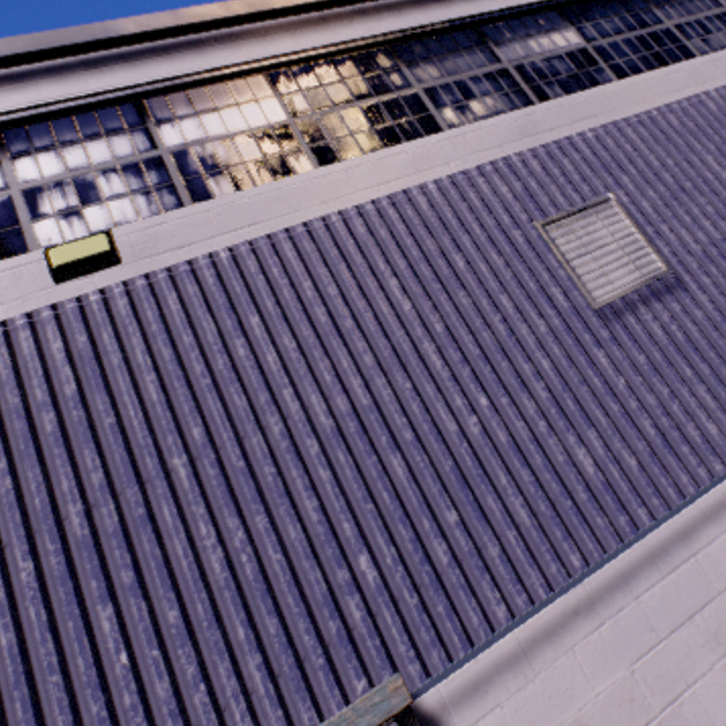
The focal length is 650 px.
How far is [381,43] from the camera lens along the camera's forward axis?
6765mm

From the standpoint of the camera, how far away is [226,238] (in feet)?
18.1

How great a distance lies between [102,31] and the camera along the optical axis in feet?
19.8

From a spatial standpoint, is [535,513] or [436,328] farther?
[436,328]

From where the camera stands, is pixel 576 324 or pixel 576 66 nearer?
pixel 576 324

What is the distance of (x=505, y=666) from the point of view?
454 cm

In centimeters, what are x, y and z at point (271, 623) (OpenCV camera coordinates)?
(-53, 156, 451)

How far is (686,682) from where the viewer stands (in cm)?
460

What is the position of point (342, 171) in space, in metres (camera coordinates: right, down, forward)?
(-0.18, -1.80, 5.90)

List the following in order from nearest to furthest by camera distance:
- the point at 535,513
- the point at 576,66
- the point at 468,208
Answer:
the point at 535,513
the point at 468,208
the point at 576,66

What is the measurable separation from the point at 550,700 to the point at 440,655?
2.48ft

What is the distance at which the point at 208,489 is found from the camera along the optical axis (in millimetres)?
4768

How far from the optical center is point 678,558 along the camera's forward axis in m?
4.89

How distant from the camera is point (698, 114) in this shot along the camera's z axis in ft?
22.2

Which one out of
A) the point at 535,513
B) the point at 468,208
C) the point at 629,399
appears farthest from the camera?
the point at 468,208

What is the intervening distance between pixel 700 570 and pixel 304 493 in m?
2.95

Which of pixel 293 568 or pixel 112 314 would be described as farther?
pixel 112 314

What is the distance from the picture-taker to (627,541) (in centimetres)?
485

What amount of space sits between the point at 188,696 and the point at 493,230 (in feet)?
13.4

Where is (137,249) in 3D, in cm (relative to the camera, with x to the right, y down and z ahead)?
(-179, -96, 538)

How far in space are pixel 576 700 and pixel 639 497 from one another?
4.72 ft

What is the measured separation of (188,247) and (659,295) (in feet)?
13.8

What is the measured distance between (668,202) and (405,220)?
9.18 ft
